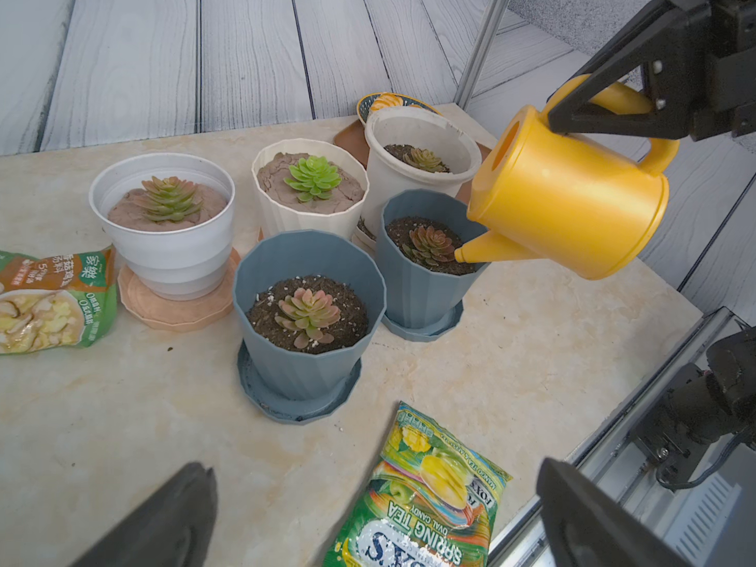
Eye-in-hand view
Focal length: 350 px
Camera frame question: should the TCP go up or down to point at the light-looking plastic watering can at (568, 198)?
Up
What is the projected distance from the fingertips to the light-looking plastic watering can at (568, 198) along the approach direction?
About 7.4 inches
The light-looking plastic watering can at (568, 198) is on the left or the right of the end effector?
Right
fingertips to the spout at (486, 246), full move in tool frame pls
Right by 4.5 inches, down by 1.5 inches, forward by 9.5 inches
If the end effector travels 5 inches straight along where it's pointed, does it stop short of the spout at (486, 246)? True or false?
True
